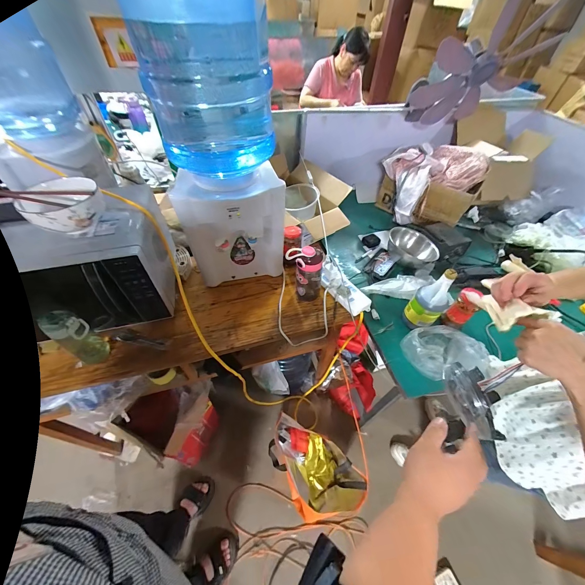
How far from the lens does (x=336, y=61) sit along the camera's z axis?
56.36 inches

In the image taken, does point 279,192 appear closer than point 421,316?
Yes

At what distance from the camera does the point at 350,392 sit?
1.247 meters

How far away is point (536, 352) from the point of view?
0.345m

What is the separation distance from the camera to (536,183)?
1.136m

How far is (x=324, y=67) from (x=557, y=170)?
52.18 inches

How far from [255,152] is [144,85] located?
24.3 cm

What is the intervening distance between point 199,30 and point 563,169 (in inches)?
57.71

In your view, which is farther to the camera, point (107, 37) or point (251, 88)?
point (107, 37)

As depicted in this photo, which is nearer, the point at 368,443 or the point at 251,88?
the point at 251,88

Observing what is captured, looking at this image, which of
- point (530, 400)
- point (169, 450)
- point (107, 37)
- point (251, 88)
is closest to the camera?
point (251, 88)

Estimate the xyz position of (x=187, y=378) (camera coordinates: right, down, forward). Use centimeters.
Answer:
(-34.8, 28.3, 83.9)

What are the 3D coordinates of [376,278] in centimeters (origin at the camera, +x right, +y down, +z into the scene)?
(29.7, -4.8, 90.3)

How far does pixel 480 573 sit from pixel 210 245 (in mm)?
1500

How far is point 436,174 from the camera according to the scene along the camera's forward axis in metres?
0.958

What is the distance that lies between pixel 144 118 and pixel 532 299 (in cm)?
268.5

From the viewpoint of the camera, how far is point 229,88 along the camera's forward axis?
47.2 cm

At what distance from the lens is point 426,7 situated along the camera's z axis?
1.841 m

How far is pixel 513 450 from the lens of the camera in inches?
21.60

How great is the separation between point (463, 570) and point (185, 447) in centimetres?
115.5

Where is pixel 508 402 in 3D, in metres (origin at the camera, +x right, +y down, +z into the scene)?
(0.501, 0.255, 0.590)

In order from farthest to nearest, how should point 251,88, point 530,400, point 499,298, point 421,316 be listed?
1. point 421,316
2. point 530,400
3. point 251,88
4. point 499,298

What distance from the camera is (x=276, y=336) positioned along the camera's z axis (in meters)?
0.750
